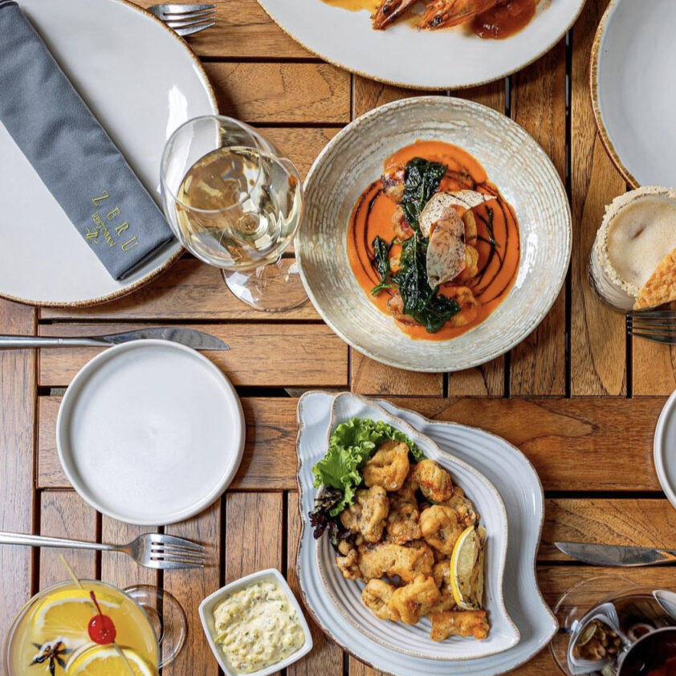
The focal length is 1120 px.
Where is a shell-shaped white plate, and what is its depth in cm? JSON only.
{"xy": [514, 572], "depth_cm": 95.7}
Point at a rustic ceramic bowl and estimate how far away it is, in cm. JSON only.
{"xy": [501, 169], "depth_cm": 96.0}
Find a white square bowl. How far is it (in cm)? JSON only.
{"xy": [211, 631], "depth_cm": 95.5}
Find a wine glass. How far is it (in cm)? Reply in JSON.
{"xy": [234, 208], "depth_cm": 86.9}
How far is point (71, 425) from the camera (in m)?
0.975
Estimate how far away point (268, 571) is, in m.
0.957
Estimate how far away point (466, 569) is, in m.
0.914
